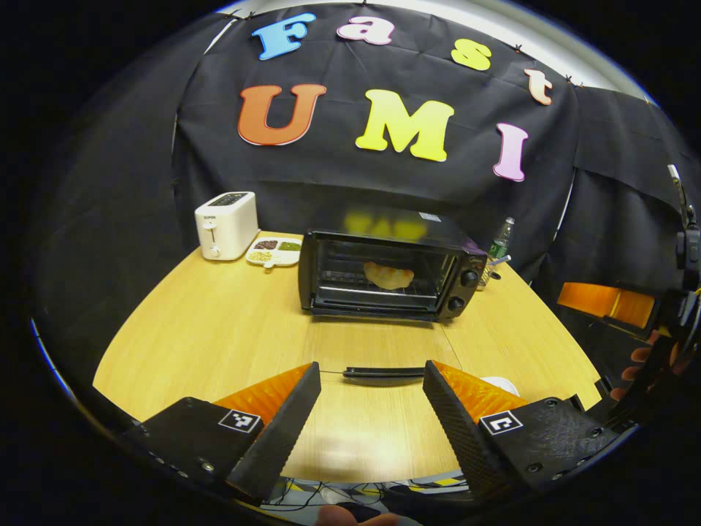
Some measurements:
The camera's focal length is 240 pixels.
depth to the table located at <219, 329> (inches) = 13.9
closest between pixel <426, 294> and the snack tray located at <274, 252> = pixel <426, 294>
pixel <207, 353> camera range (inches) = 11.8
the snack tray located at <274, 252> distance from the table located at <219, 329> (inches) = 11.6
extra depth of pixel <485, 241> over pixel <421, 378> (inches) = 20.3
